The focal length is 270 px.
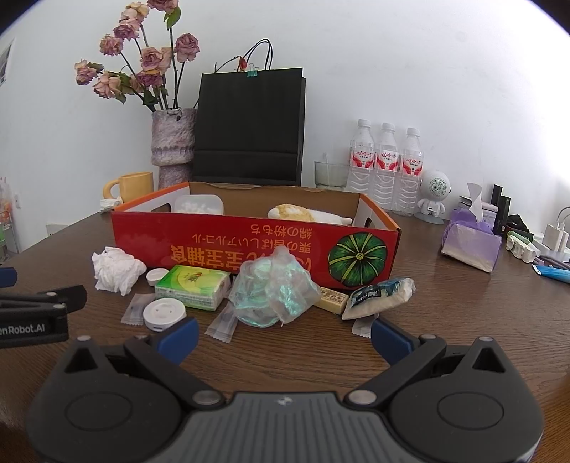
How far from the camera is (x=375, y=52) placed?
0.506 meters

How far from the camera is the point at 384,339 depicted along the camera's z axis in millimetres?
108

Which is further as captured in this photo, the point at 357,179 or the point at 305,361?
the point at 357,179

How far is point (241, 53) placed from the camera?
556 millimetres

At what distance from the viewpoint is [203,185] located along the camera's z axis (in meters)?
0.471

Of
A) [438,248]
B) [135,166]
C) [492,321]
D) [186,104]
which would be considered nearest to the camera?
[492,321]

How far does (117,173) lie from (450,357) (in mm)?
1001

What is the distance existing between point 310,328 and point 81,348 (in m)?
0.188

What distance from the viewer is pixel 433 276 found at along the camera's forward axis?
1.093 ft

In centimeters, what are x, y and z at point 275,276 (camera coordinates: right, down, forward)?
(-0.8, 1.5, 21.1)

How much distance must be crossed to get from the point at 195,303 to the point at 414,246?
1.238 ft

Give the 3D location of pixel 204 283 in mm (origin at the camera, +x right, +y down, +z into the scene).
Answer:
(-78, 25, 245)

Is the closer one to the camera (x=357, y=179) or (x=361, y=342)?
(x=361, y=342)

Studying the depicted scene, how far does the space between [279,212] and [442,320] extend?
0.242m

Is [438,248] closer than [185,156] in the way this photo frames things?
Yes

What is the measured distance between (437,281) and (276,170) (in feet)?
1.340

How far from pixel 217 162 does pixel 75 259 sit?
391 mm

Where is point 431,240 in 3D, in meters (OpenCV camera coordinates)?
(0.289, -0.033, 0.471)

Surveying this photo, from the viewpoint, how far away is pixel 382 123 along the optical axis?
0.585m

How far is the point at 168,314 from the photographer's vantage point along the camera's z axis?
8.49 inches

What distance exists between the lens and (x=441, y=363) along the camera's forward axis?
0.075m

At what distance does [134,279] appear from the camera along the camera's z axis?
0.845ft

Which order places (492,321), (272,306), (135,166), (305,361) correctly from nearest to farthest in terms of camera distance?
(305,361), (272,306), (492,321), (135,166)
